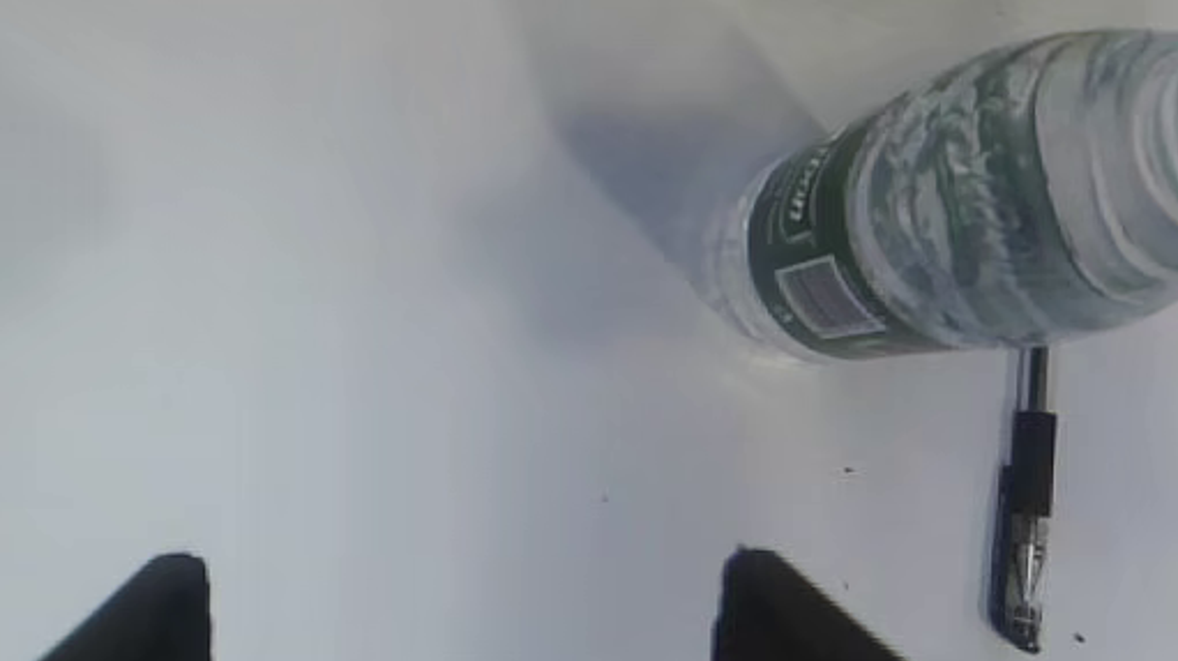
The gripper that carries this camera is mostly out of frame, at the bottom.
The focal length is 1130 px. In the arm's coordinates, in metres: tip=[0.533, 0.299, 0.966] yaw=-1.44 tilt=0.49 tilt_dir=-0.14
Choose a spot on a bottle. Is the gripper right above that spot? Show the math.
Bottle: at (999, 210)
Spot straight below the gripper: (351, 526)
Gap right in the picture ≈ 0.109 m
Gap up in the picture ≈ 0.064 m
Picture right, in the arm's axes = (cos(yaw), sin(yaw)) = (cos(-1.44), sin(-1.44)) = (0.130, -0.991)
Picture up, in the arm's axes = (-sin(yaw), cos(yaw)) = (0.991, 0.130)
Move = gap right · picture right + gap up · picture up = 0.109 · (0.130, -0.991) + 0.064 · (0.991, 0.130) = (0.078, -0.100) m
Goal = tip + move = (0.533, 0.299) + (0.078, -0.100) = (0.611, 0.199) m
Distance to move = √(0.078² + (-0.100)²) = 0.127 m
Lined up (within 0.02 m)? 0.127 ≥ 0.02, so no
